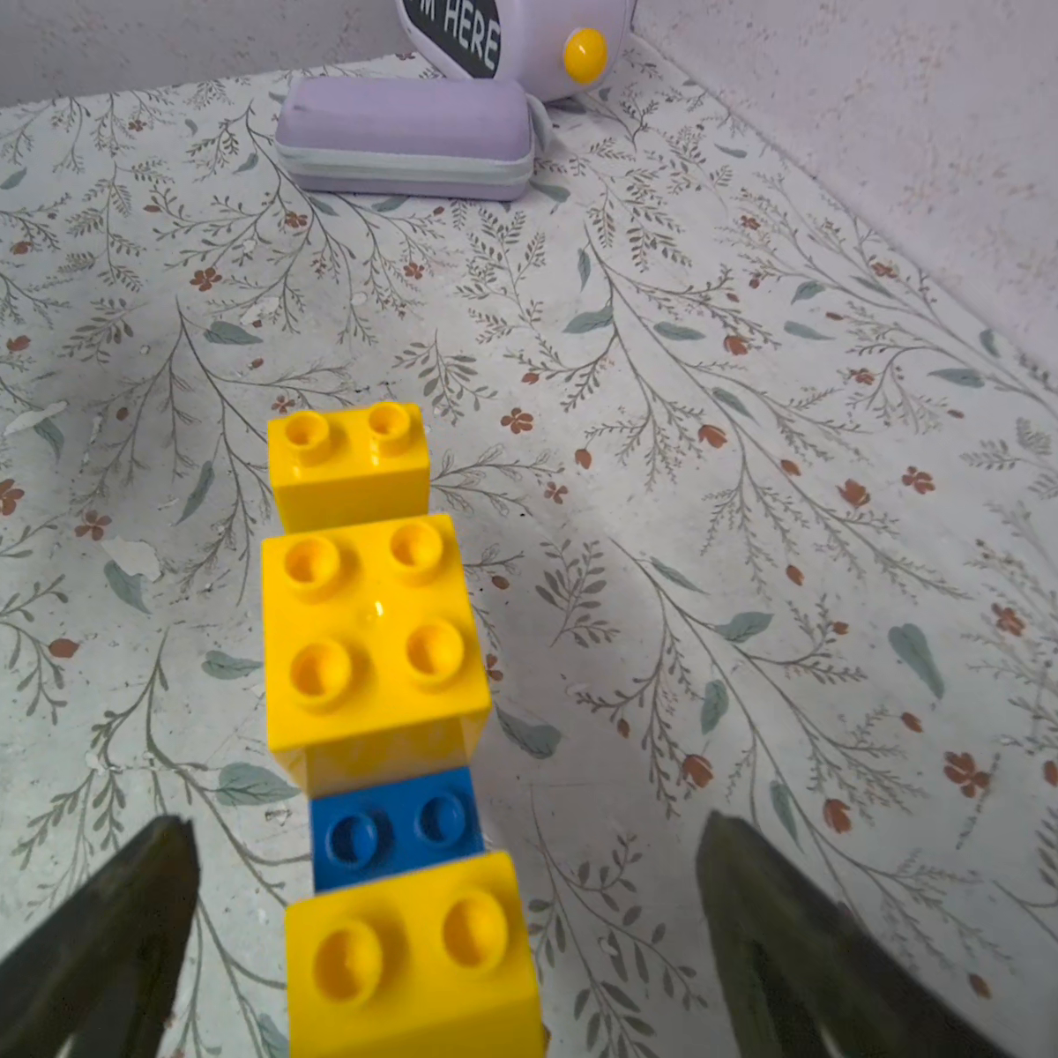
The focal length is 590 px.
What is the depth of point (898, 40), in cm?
42.0
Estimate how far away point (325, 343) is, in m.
0.341
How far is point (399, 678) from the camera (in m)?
0.085
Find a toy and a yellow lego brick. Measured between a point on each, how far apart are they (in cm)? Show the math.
Toy: at (395, 828), depth ≈ 9.7 cm
Yellow lego brick: at (406, 949), depth ≈ 7.4 cm
Difference in the image plane ≈ 0.5 cm
Depth difference = 9.7 - 7.4 = 2.3 cm
Straight-line distance = sqrt(difference in the image plane^2 + depth difference^2) = sqrt(0.5^2 + 2.3^2) = 2.4 cm
